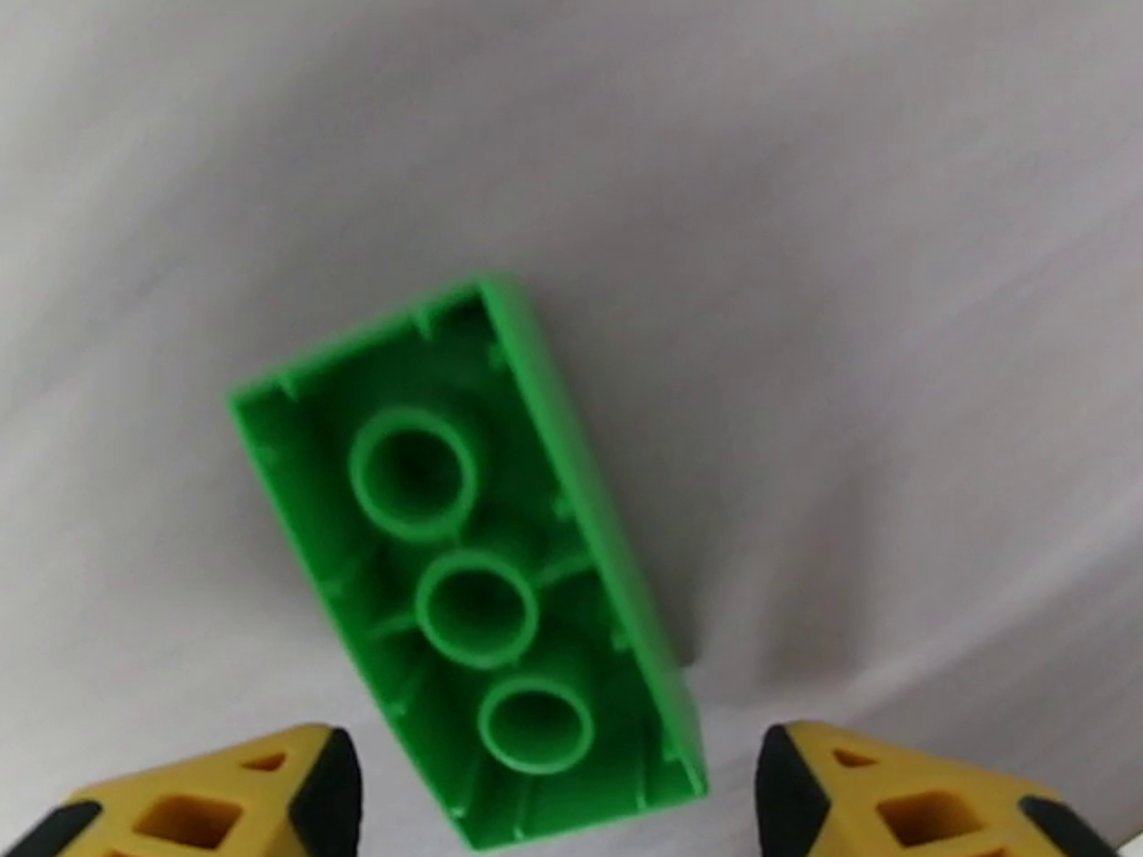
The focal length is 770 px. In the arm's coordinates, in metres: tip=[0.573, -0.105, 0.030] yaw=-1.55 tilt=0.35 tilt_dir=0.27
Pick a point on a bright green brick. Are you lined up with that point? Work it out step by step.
Bright green brick: pixel (476, 555)
Spot straight below the gripper: (586, 768)
Error right in the image ≈ -0.011 m
Error up in the image ≈ 0.032 m
Image right, in the arm's axes = (cos(yaw), sin(yaw)) = (cos(-1.55), sin(-1.55)) = (0.021, -1.000)
Image up, in the arm's axes = (-sin(yaw), cos(yaw)) = (1.000, 0.021)
Move = error right · image right + error up · image up = -0.011 · (0.021, -1.000) + 0.032 · (1.000, 0.021) = (0.032, 0.012) m
Target = tip + move = (0.573, -0.105) + (0.032, 0.012) = (0.605, -0.093) m
Distance to move = √(0.032² + 0.012²) = 0.034 m
Lined up (within 0.02 m)? 0.034 ≥ 0.02, so no
